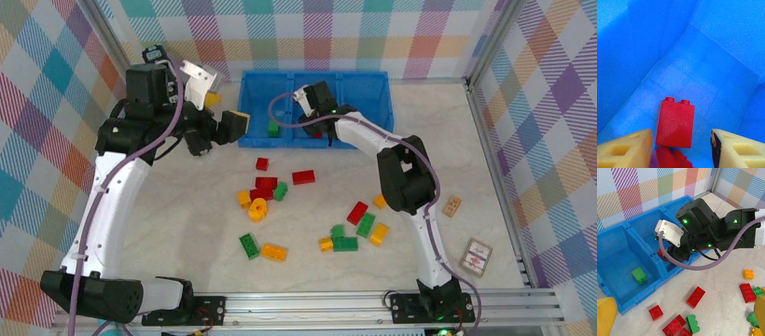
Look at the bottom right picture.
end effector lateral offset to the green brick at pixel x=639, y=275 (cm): left: 14.4
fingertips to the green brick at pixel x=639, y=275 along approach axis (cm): 29.6
